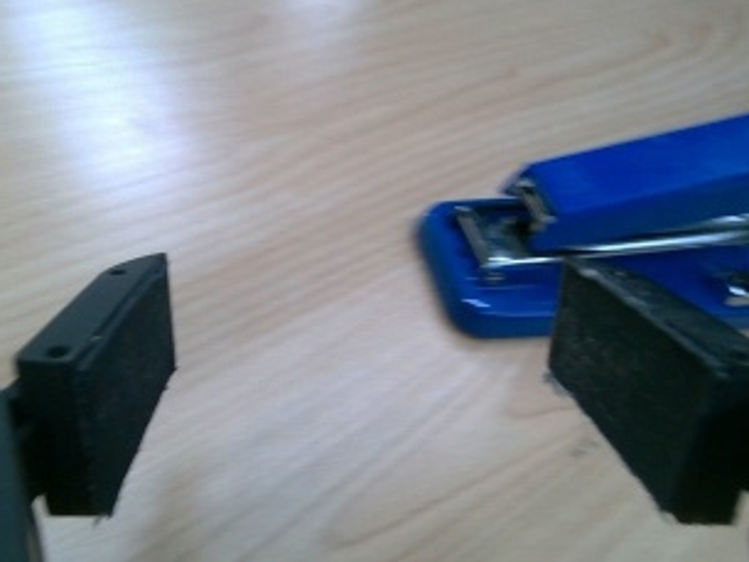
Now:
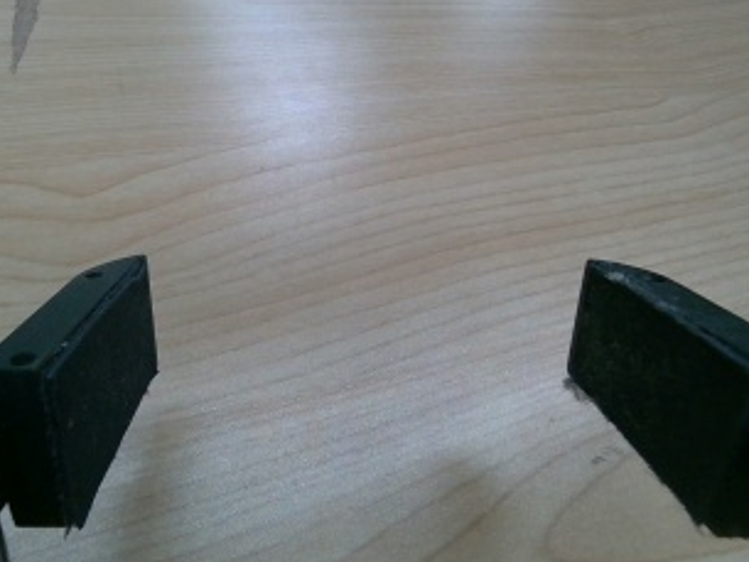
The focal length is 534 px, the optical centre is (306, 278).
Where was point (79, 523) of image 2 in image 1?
on the gripper
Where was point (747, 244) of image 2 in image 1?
[265, 311]
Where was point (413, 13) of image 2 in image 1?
out of view
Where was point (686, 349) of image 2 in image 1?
on the gripper
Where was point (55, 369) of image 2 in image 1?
on the gripper
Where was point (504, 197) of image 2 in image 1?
out of view
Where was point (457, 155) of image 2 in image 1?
out of view
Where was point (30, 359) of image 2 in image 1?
on the gripper
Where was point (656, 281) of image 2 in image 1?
on the gripper
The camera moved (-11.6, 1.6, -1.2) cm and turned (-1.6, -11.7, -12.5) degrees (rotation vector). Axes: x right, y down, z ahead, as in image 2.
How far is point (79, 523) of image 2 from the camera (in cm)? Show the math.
Match in image 1: it moves with the camera, so can't triangulate
Depth by eye ≈ 6.9 cm
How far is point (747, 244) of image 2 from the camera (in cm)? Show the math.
Match in image 1: (265, 311)
Lens distortion: small
With the camera's turn undone = (265, 311) rotated by (1.6, 11.7, 12.5) degrees = (369, 298)
Disparity in x = 369 - 747 = -378 px
Pixels from centre = 369 - 306 = 63 px
Depth = (focal length × move right - pixels from centre × move ahead) / disparity = (534 × (-11.6) - 63 × (-1.2)) / (-378) = (-6194.4 - (-75.6)) / (-378) = -6118.8 / (-378) = 16.2 cm
